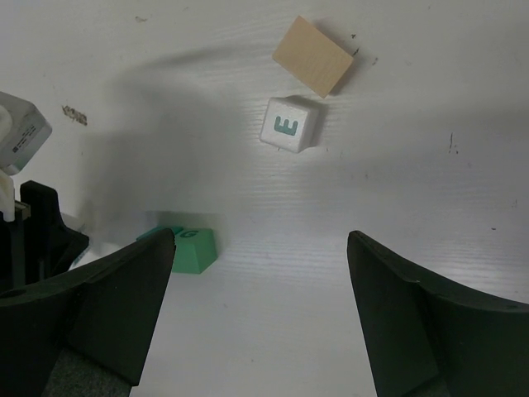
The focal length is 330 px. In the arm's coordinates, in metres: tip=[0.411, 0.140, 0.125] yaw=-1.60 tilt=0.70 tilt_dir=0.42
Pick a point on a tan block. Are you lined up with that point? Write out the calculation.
Tan block: at (306, 53)
Going straight down, the gripper lands at: (314, 188)
Offset right in the image ~ -0.002 m
Offset up in the image ~ 0.092 m
Image right, in the arm's axes = (cos(yaw), sin(yaw)) = (cos(-1.60), sin(-1.60)) = (-0.029, -1.000)
Image up, in the arm's axes = (-sin(yaw), cos(yaw)) = (1.000, -0.029)
Move = offset right * image right + offset up * image up = -0.002 * (-0.029, -1.000) + 0.092 * (1.000, -0.029) = (0.092, -0.001) m
New position = tip + move = (0.411, 0.140) + (0.092, -0.001) = (0.503, 0.139) m
Distance to move = sqrt(0.092**2 + (-0.001)**2) = 0.092 m
Lined up (within 0.02 m)? 0.092 >= 0.02, so no
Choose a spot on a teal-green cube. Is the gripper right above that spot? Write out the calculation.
Teal-green cube: at (195, 254)
Going straight down, the gripper lands at: (314, 188)
Offset right in the image ~ -0.090 m
Offset up in the image ~ -0.056 m
Image right, in the arm's axes = (cos(yaw), sin(yaw)) = (cos(-1.60), sin(-1.60)) = (-0.029, -1.000)
Image up, in the arm's axes = (-sin(yaw), cos(yaw)) = (1.000, -0.029)
Move = offset right * image right + offset up * image up = -0.090 * (-0.029, -1.000) + (-0.056) * (1.000, -0.029) = (-0.053, 0.092) m
New position = tip + move = (0.411, 0.140) + (-0.053, 0.092) = (0.358, 0.232) m
Distance to move = sqrt((-0.053)**2 + 0.092**2) = 0.106 m
Lined up (within 0.02 m)? 0.106 >= 0.02, so no
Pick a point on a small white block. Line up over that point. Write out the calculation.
Small white block: at (289, 123)
Going straight down, the gripper lands at: (314, 188)
Offset right in the image ~ -0.010 m
Offset up in the image ~ 0.049 m
Image right, in the arm's axes = (cos(yaw), sin(yaw)) = (cos(-1.60), sin(-1.60)) = (-0.029, -1.000)
Image up, in the arm's axes = (-sin(yaw), cos(yaw)) = (1.000, -0.029)
Move = offset right * image right + offset up * image up = -0.010 * (-0.029, -1.000) + 0.049 * (1.000, -0.029) = (0.049, 0.009) m
New position = tip + move = (0.411, 0.140) + (0.049, 0.009) = (0.460, 0.149) m
Distance to move = sqrt(0.049**2 + 0.009**2) = 0.050 m
Lined up before moving (within 0.02 m)? 0.050 >= 0.02, so no
